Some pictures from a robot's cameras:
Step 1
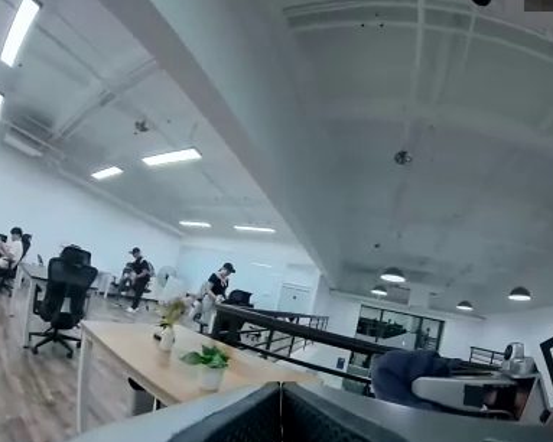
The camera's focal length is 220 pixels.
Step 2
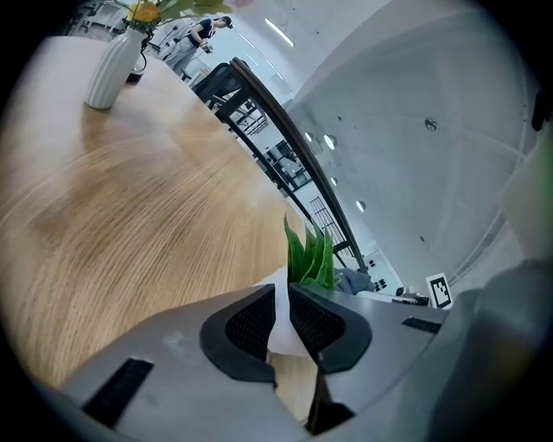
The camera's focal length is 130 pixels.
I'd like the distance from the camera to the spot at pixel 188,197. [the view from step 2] Maybe 0.18 metres.
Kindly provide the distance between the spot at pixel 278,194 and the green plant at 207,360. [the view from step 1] My estimate is 1.74 metres.
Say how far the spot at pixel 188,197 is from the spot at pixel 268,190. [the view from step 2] The distance is about 0.39 metres.
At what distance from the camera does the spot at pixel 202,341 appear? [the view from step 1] Estimated at 1.23 metres.
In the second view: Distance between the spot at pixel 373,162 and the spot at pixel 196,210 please Straight line: 5.19 metres.
